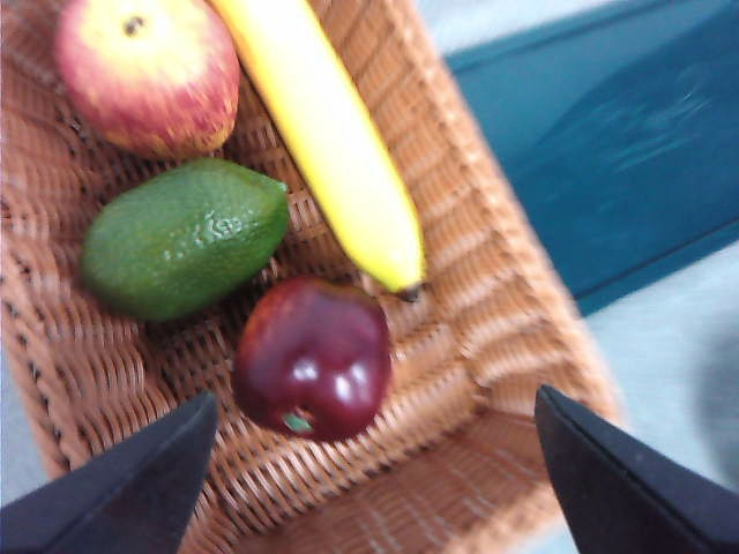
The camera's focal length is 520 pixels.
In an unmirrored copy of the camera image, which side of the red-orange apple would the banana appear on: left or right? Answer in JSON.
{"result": "right"}

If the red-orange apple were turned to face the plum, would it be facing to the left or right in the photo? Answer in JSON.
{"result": "right"}

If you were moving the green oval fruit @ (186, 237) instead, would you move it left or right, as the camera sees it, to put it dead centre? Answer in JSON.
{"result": "right"}

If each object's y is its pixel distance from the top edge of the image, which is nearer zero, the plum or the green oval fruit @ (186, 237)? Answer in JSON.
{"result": "the green oval fruit"}

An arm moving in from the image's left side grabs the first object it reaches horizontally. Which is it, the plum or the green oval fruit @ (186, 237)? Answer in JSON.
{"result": "the green oval fruit"}

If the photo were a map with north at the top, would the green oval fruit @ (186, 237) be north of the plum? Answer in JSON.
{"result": "yes"}

